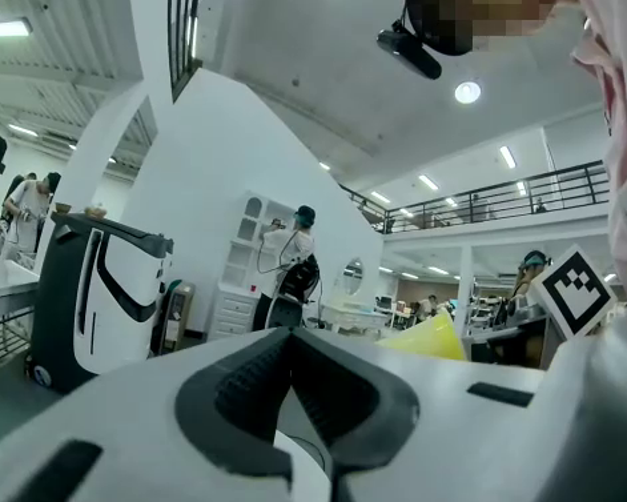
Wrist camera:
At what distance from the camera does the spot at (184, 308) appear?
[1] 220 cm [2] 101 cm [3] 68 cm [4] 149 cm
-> 4
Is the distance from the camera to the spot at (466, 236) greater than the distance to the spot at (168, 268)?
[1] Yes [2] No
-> 1
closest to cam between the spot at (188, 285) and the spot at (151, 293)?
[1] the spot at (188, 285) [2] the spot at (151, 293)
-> 2
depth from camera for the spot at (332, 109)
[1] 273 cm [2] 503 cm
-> 2
